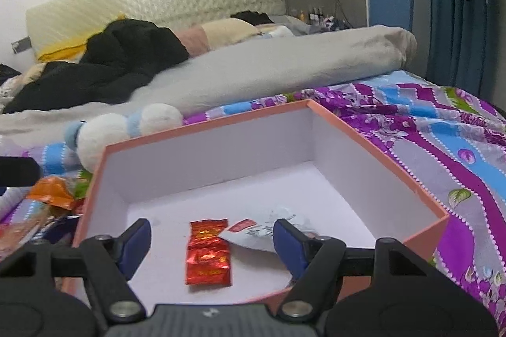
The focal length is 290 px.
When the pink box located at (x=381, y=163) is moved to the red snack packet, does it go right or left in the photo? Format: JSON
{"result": "left"}
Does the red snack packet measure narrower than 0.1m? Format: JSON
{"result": true}
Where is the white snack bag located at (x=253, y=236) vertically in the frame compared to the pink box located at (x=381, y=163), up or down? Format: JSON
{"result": "down"}
